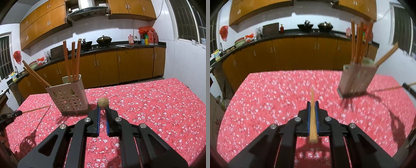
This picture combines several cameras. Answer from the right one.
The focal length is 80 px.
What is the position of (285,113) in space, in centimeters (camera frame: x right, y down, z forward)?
(-8.4, 9.0, 22.4)

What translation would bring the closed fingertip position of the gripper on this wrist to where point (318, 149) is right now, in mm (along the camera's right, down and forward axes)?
(14, 126, 16)

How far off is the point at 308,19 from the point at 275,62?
1.21 meters

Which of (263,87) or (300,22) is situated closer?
(263,87)

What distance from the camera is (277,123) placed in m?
0.19

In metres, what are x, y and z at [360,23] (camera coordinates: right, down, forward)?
(0.092, -0.117, 0.098)

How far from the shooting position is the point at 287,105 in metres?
0.25

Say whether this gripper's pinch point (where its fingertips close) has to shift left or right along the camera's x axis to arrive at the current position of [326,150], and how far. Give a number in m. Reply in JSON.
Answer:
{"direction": "right", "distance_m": 0.034}

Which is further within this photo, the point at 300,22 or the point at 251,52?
the point at 300,22

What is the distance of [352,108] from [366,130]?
3.89 inches

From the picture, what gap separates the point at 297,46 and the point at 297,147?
1339 millimetres

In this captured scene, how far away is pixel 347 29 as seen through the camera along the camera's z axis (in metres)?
1.46

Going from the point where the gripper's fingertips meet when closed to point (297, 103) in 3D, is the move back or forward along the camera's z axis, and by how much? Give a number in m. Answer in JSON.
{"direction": "forward", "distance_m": 0.127}

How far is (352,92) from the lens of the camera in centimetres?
27.6

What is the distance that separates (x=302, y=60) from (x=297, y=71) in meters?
1.05

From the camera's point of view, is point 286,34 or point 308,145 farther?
point 286,34

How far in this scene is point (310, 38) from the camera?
114.9cm

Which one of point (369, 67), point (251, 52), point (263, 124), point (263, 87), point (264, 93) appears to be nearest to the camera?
point (263, 124)

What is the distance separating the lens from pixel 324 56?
4.585 feet

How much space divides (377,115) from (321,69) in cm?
142.0

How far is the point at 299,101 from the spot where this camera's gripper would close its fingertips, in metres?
0.14

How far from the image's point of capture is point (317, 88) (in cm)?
32.0

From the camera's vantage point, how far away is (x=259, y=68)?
1.32 metres

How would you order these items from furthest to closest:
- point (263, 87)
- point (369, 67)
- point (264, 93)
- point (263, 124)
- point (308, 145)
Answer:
1. point (263, 87)
2. point (264, 93)
3. point (369, 67)
4. point (263, 124)
5. point (308, 145)

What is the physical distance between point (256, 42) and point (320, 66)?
131.6 centimetres

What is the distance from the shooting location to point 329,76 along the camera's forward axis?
390mm

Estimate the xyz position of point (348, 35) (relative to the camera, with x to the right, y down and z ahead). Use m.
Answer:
(0.895, -1.199, 1.538)
